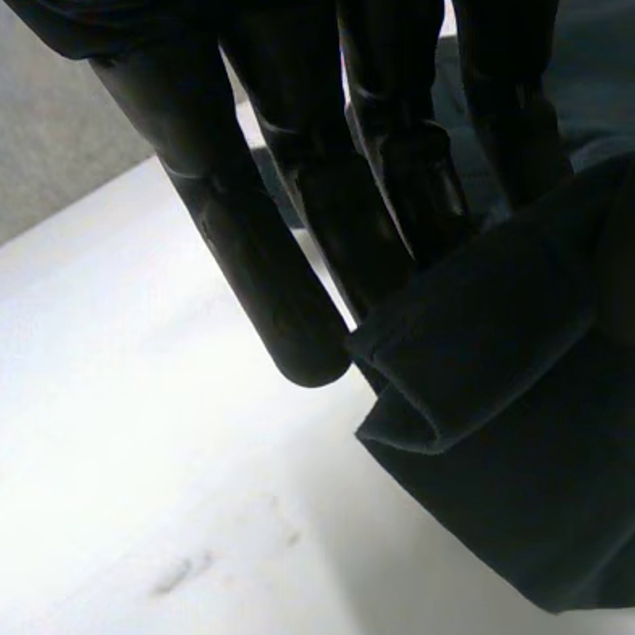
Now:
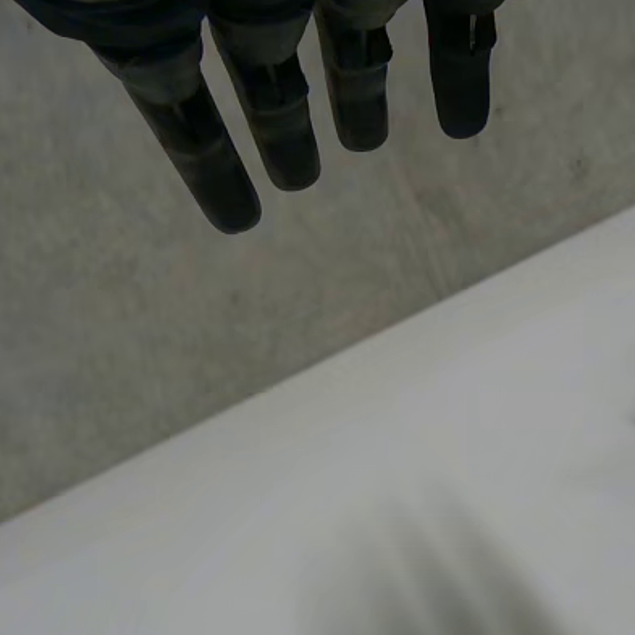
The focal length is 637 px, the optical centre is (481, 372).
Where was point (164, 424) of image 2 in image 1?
[51, 196]
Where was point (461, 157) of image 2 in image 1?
out of view
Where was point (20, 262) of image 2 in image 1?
out of view
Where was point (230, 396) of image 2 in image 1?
[115, 165]
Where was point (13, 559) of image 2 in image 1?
out of view
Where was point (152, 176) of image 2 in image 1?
out of view
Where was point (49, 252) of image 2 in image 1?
out of view
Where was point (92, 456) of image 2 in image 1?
out of view
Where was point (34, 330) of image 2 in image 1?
out of view
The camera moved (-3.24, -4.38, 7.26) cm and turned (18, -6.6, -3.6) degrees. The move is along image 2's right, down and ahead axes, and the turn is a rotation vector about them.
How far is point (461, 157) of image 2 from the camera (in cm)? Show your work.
Match in image 1: out of view, so can't triangulate
Depth ≈ 70.0 cm
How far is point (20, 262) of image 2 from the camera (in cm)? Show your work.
Match in image 1: out of view, so can't triangulate
Depth ≈ 56.5 cm
